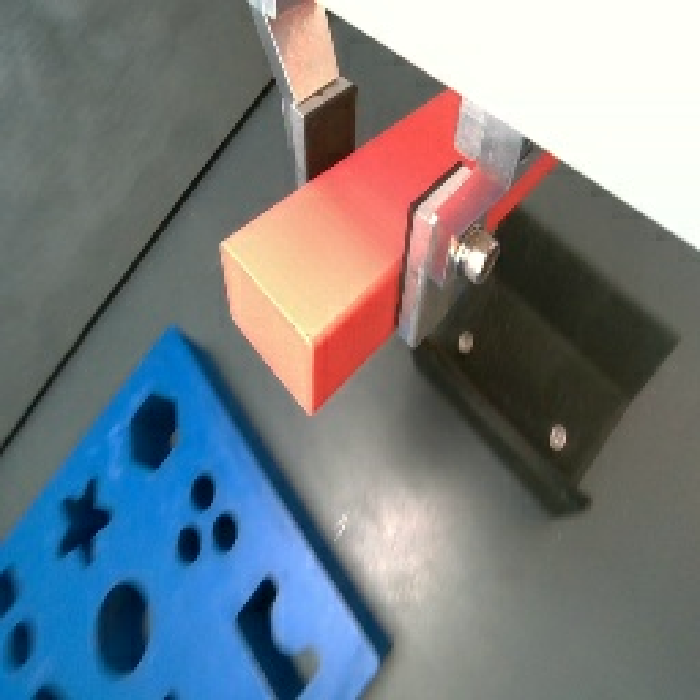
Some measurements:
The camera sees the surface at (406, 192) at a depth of 140 mm.
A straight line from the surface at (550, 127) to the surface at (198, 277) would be 361 mm long.
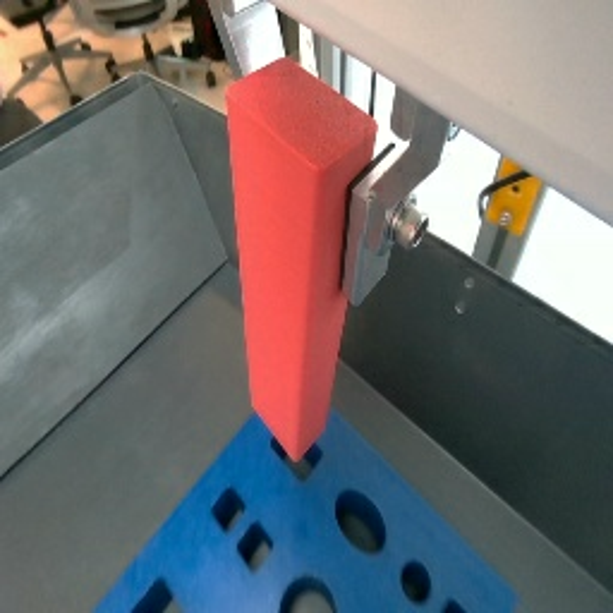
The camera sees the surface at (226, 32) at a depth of 123 mm.
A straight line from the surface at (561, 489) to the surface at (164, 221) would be 479 mm long.
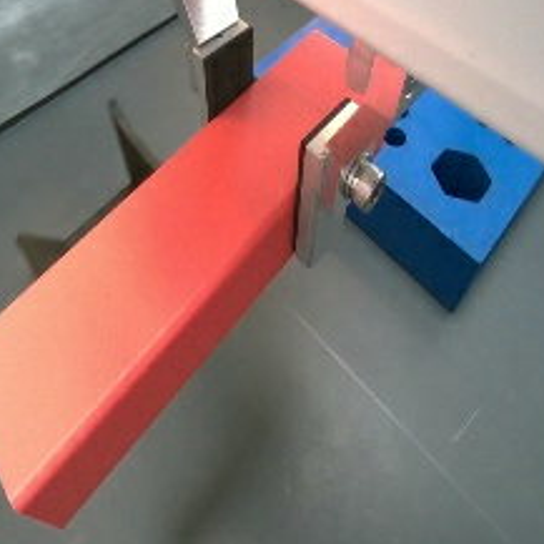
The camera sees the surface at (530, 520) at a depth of 245 mm.
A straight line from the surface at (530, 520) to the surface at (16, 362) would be 283 mm long.
